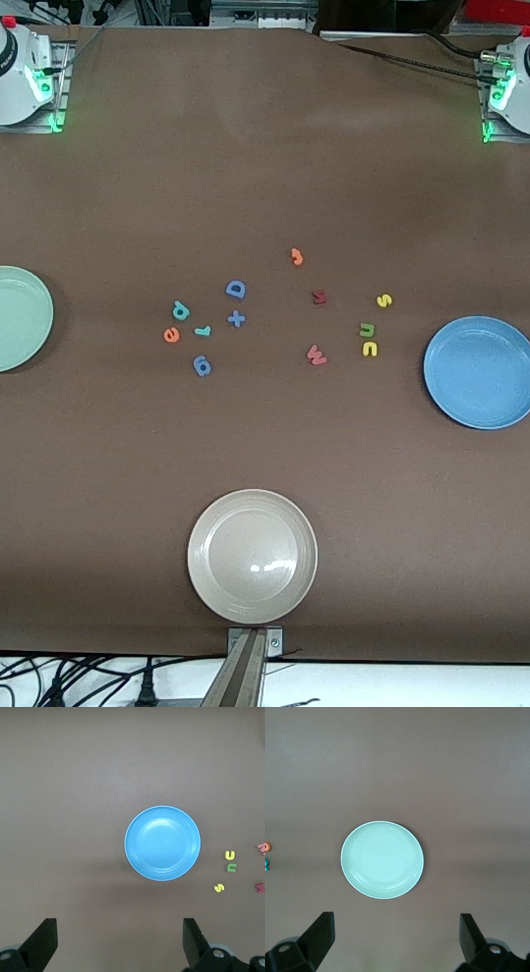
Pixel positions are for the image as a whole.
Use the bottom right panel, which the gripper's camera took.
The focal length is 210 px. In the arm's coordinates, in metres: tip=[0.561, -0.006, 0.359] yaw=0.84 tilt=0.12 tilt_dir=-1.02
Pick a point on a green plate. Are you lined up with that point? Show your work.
Green plate: at (382, 867)
Where the gripper would land: (412, 832)
Offset right in the picture ≈ -0.077 m
Offset up in the picture ≈ -0.091 m
Picture right, in the arm's axes = (cos(yaw), sin(yaw)) = (cos(0.84), sin(0.84)) = (0.667, 0.745)
Picture up, in the arm's axes = (-sin(yaw), cos(yaw)) = (-0.745, 0.667)
Move = offset right × picture right + offset up × picture up = -0.077 × (0.667, 0.745) + (-0.091) × (-0.745, 0.667) = (0.016, -0.118) m
New position = tip + move = (0.561, -0.006) + (0.016, -0.118) = (0.577, -0.124) m
Length of the move = √(0.016² + (-0.118)²) = 0.119 m
Lined up (within 0.02 m)? 0.119 ≥ 0.02, so no
